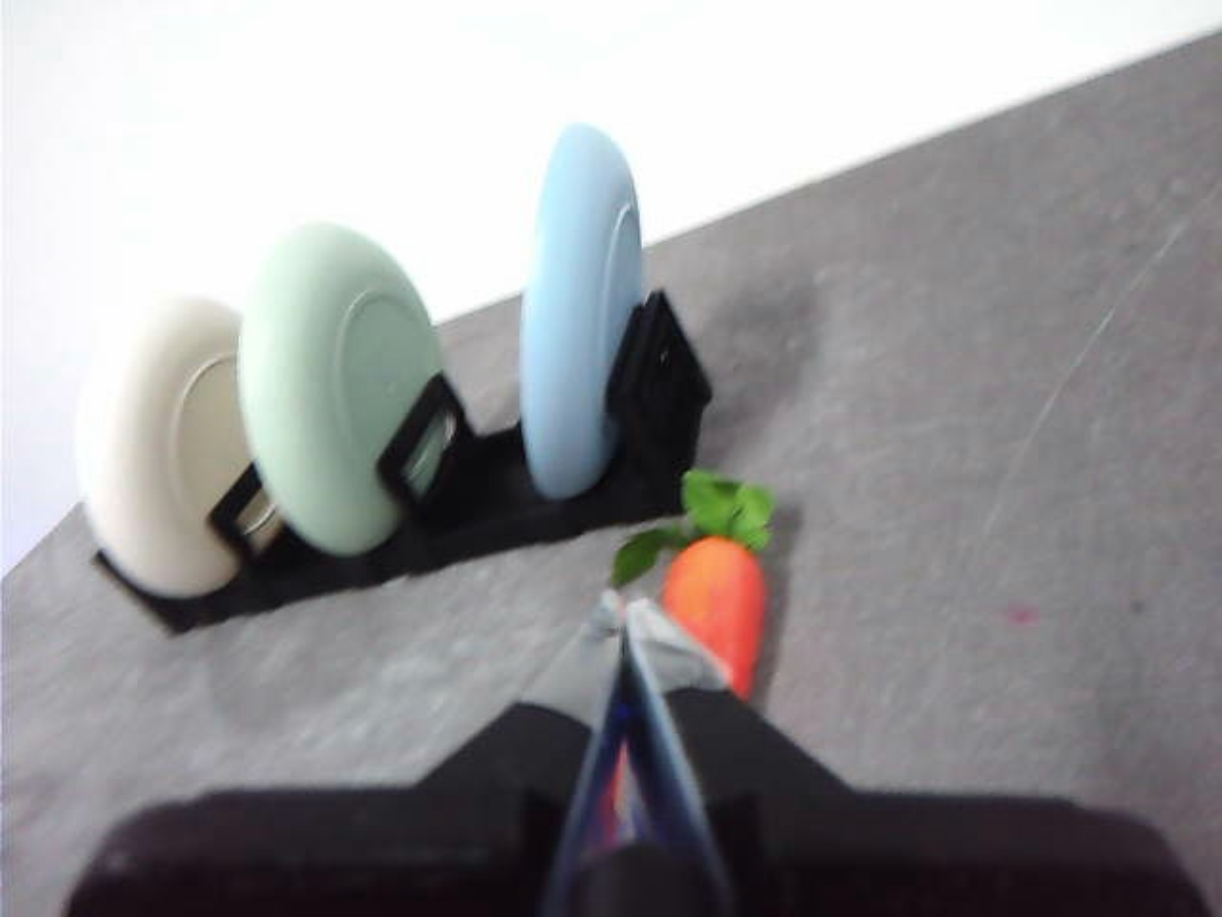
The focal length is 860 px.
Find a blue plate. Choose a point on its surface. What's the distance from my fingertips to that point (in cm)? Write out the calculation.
Where the fingertips would meet: at (625, 622), depth ≈ 13.4 cm
Blue plate: at (587, 272), depth ≈ 38.1 cm
Forward = object depth − fingertip depth = 38.1 − 13.4 = 24.7 cm
Right of the fingertips ≈ -1.7 cm
Down from the fingertips ≈ -10.7 cm
Total distance = √(forward² + right² + down²) = √(24.7² + (-1.7)² + (-10.7)²) = 27.0 cm
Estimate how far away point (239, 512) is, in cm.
56.2
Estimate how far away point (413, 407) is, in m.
0.524
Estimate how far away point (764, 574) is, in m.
0.393
